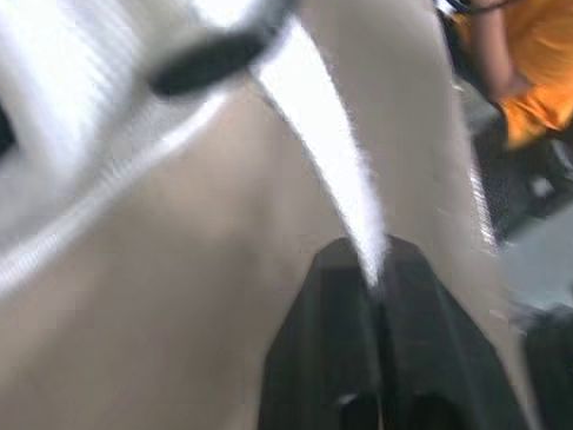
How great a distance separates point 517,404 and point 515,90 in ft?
3.145

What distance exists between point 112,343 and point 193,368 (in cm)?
1.7

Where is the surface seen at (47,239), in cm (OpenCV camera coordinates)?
(-4.8, 0.5, 9.5)

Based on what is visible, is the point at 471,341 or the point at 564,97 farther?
the point at 564,97

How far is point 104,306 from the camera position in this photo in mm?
97

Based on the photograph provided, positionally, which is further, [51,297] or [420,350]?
[51,297]

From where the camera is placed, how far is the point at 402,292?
0.068 meters

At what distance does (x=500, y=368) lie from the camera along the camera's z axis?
2.41 inches

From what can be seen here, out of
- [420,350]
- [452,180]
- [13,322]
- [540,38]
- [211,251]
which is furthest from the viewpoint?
[540,38]

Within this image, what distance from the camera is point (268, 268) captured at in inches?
4.84

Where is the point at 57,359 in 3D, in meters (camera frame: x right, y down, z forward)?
(-0.043, 0.027, 0.088)

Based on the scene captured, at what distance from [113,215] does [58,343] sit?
0.102 ft

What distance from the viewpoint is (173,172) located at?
12.5 centimetres

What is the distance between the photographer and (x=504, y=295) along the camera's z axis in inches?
6.46

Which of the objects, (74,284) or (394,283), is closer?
(394,283)

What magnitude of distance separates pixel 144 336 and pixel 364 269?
5.2 cm

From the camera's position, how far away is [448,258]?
161 mm

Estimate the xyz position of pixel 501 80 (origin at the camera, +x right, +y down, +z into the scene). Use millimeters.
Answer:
(421, -263, 875)

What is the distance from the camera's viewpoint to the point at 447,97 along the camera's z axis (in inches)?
9.37

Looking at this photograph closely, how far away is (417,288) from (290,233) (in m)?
0.067

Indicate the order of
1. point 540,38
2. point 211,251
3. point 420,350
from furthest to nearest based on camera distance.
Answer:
1. point 540,38
2. point 211,251
3. point 420,350

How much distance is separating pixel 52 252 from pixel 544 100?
981 millimetres

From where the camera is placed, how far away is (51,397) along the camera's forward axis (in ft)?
0.276
